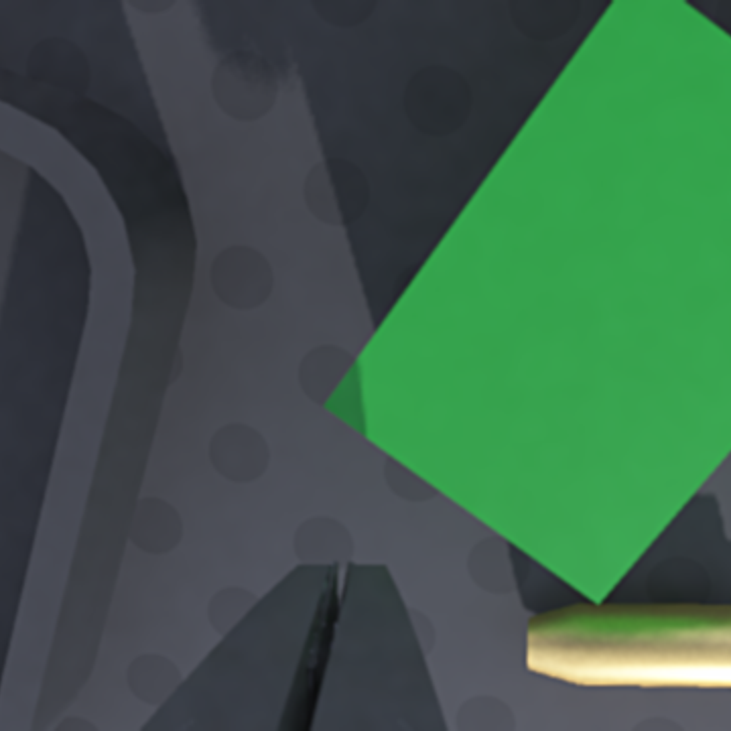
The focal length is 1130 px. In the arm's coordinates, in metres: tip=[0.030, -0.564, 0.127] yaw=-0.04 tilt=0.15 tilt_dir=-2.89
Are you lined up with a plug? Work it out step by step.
Plug: at (673, 644)
Going straight down, the gripper lands at: (402, 503)
Gap right in the image: about 0.039 m
Gap up in the image: about -0.014 m
Image right, in the arm's axes = (cos(yaw), sin(yaw)) = (cos(-0.04), sin(-0.04)) = (0.999, -0.040)
Image up, in the arm's axes = (-sin(yaw), cos(yaw)) = (0.040, 0.999)
Move = gap right * image right + gap up * image up = 0.039 * (0.999, -0.040) + (-0.014) * (0.040, 0.999) = (0.038, -0.016) m
Goal = tip + move = (0.030, -0.564) + (0.038, -0.016) = (0.068, -0.580) m
Distance to move = sqrt(0.038^2 + (-0.016)^2) = 0.041 m
Lined up (within 0.02 m)? 0.041 >= 0.02, so no
